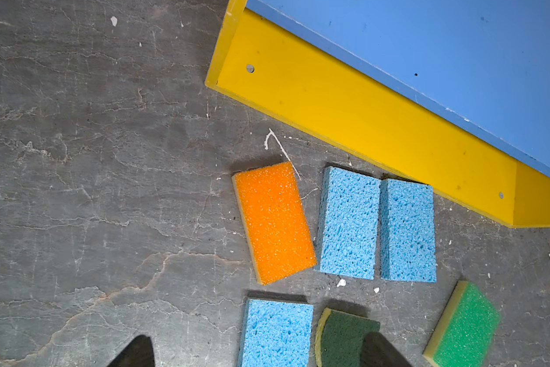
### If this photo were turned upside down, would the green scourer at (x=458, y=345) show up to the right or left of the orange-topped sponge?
left

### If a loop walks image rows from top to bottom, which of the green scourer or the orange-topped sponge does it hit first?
the orange-topped sponge

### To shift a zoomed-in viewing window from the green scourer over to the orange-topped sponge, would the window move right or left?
left

